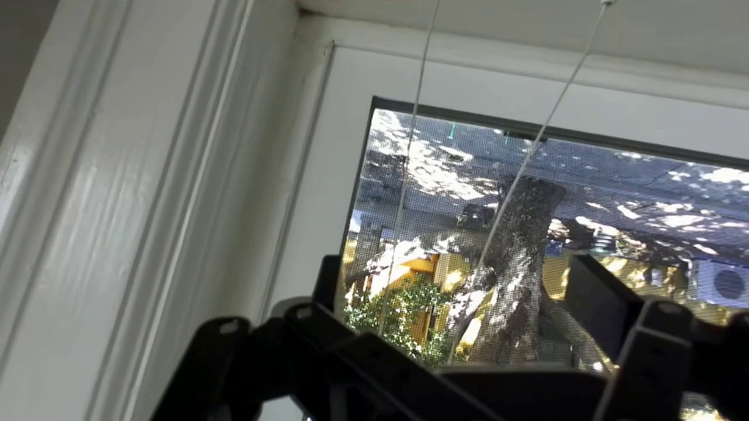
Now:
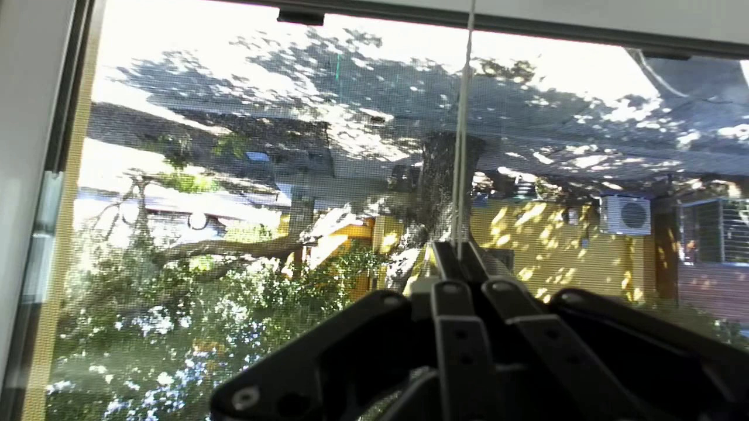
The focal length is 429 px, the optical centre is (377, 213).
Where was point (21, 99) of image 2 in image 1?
[327, 203]
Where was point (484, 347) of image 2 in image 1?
on the gripper
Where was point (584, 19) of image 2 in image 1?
out of view
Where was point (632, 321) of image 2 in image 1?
on the gripper
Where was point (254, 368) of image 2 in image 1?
on the gripper
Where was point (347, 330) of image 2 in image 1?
on the gripper
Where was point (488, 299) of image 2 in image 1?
on the gripper
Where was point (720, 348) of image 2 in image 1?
on the gripper
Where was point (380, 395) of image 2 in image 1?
on the gripper
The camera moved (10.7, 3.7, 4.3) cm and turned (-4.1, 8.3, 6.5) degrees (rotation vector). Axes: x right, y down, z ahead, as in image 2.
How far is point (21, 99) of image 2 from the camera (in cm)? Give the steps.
Match in image 1: (327, 203)
Lens distortion: small
With the camera's turn undone = (327, 203) rotated by (4.1, -8.3, -6.5) degrees = (260, 181)
Parallax in x = 260 − 21 = 239 px
Pixels from centre = 260 − 377 = -117 px
Depth = (focal length × move right − pixels from centre × move ahead) / parallax = (429 × 10.7 − (-117) × 4.3) / 239 = (4590.3 − (-503.1)) / 239 = 5093.4 / 239 = 21.3 cm
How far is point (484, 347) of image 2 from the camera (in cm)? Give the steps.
Match in image 1: it moves with the camera, so can't triangulate
Estimated depth ≈ 9.3 cm
